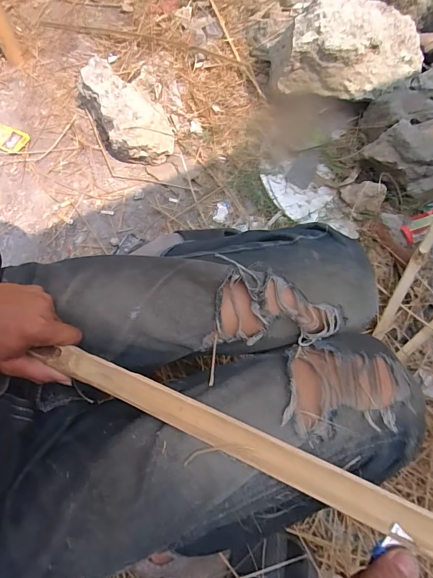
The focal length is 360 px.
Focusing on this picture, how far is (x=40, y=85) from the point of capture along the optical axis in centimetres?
87.2

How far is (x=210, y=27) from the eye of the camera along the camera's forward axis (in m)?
0.992

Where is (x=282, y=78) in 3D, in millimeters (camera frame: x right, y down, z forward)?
(162, -523, 859)

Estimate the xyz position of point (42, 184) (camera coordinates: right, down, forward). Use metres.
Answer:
(-0.433, -0.258, 0.819)

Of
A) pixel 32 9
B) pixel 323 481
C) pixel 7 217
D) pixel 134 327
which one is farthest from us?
pixel 32 9

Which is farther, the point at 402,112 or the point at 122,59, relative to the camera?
the point at 122,59

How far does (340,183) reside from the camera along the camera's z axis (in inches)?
34.91

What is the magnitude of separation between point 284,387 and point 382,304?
57.1cm

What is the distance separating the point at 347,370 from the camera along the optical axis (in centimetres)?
34.0

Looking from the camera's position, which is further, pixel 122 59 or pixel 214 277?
pixel 122 59

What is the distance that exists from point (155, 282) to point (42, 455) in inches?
8.11

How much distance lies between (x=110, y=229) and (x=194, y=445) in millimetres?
620

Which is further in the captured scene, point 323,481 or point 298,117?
point 298,117

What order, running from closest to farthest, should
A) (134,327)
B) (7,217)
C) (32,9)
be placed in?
1. (134,327)
2. (7,217)
3. (32,9)

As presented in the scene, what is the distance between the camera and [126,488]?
1.050 feet

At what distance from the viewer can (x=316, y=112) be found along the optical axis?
0.918 metres

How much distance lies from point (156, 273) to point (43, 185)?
624 mm

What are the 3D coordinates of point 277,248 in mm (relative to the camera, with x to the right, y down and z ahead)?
(63, -45, 391)

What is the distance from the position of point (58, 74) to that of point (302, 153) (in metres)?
0.711

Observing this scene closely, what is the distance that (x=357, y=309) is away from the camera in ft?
1.236

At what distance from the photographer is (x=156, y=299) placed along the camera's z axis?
366 millimetres

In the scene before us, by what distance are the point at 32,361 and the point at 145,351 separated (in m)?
0.114

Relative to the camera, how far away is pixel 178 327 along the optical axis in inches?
14.40
